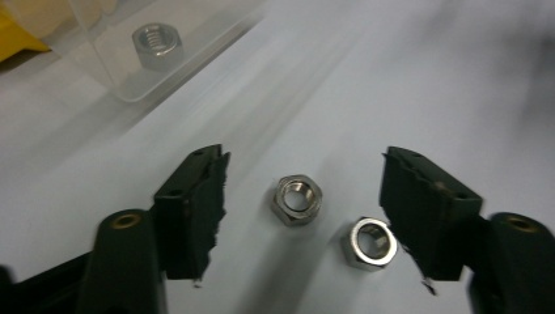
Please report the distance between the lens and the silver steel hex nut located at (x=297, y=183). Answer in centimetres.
13.3 centimetres
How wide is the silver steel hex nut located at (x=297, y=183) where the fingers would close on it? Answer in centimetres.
2.2 centimetres
